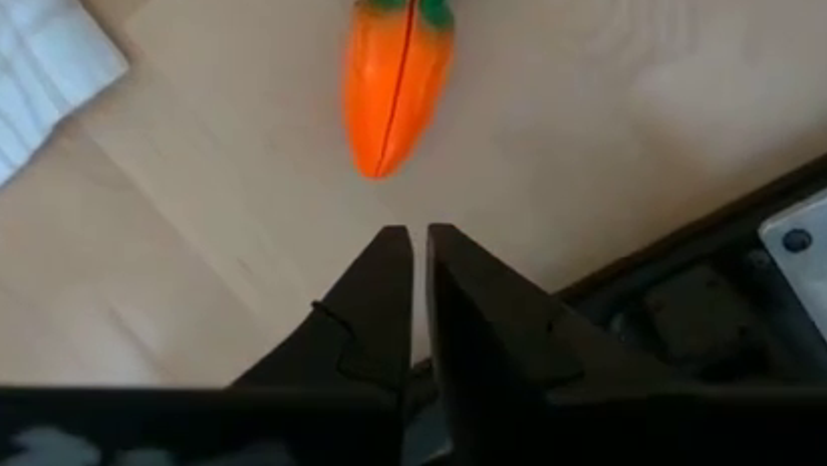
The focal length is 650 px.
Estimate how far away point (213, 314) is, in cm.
30.0
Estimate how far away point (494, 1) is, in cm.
23.2
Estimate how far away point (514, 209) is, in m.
0.262
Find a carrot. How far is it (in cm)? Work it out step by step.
Location: (396, 83)
Edges: (345, 45), (448, 65)
Apparent span = √((448 - 345)² + (65 - 45)²) = 105 px
Actual span ≈ 3.5 cm
Depth = focal length × actual span / apparent span = 650 × 3.5 / 105 = 21.7 cm
